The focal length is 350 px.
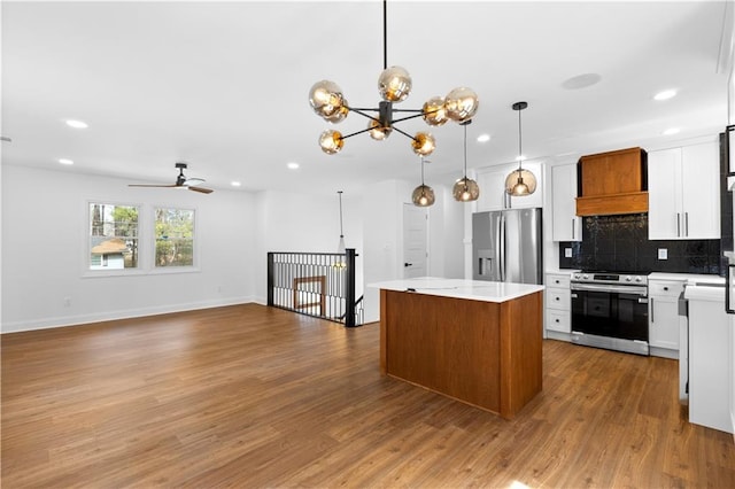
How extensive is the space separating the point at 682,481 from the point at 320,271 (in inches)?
257

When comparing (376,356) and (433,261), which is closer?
(376,356)

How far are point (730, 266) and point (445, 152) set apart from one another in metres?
3.27

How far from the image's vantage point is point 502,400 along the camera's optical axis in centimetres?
270

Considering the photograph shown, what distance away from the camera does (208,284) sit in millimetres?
7508

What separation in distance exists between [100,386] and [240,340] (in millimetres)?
1765

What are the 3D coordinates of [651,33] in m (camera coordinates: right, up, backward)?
(1.72, 1.27, -2.12)

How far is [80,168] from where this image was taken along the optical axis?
5.59 m

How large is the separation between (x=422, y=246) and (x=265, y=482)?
5356 mm

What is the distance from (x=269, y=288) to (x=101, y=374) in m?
4.18

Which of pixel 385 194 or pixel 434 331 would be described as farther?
pixel 385 194

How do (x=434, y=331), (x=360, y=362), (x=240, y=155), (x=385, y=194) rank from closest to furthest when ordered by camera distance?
(x=434, y=331), (x=360, y=362), (x=240, y=155), (x=385, y=194)

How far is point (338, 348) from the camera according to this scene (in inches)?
178

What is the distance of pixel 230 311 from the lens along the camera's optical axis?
707 cm

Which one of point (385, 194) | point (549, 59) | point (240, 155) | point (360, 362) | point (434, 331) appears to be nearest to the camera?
point (549, 59)

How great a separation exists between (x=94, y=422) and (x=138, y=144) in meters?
3.17

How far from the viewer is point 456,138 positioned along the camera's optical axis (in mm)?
4117

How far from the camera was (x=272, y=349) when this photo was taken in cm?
448

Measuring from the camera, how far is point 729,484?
192 cm

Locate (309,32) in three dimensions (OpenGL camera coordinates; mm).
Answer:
(-348, 1273, -2109)

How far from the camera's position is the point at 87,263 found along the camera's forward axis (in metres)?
6.12

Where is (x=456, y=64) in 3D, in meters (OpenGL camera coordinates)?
(0.63, 1.27, -2.48)
